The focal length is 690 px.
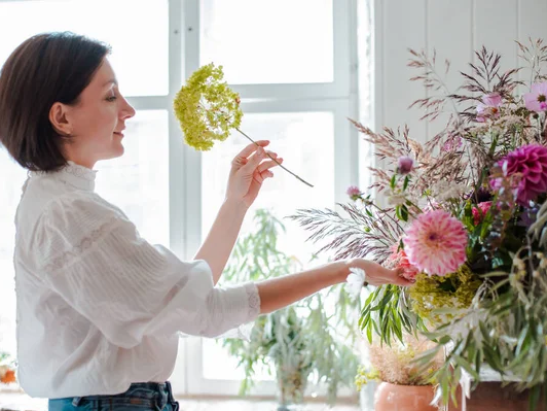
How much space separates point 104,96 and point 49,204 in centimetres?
26

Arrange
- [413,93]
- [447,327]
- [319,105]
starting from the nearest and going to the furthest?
[447,327] → [413,93] → [319,105]

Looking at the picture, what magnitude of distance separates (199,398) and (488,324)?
1786 millimetres

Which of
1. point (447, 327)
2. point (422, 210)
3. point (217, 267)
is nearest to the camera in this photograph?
point (447, 327)

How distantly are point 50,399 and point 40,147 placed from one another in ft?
1.55

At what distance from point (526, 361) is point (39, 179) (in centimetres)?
89

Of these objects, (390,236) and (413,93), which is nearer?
(390,236)

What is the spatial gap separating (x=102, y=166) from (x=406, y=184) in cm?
179

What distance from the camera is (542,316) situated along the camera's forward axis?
0.95 metres

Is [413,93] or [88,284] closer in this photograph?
[88,284]

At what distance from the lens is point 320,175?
258 cm

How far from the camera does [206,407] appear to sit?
2.45 metres

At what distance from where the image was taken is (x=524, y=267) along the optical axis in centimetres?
106

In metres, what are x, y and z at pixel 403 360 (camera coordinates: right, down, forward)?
(0.35, 0.42, 1.87)

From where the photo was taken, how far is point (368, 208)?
1.46m

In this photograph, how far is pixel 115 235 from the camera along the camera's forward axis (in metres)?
1.15

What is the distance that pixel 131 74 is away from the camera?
2682 mm

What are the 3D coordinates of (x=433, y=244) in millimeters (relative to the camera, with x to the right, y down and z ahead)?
(240, 59, 1033)

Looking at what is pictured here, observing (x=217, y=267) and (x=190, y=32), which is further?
(x=190, y=32)

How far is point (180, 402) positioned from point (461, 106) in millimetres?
1440

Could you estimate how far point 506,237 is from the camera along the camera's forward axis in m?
1.08

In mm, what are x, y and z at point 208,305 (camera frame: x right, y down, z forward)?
(-110, 168, 1159)

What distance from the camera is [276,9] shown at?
2.64m
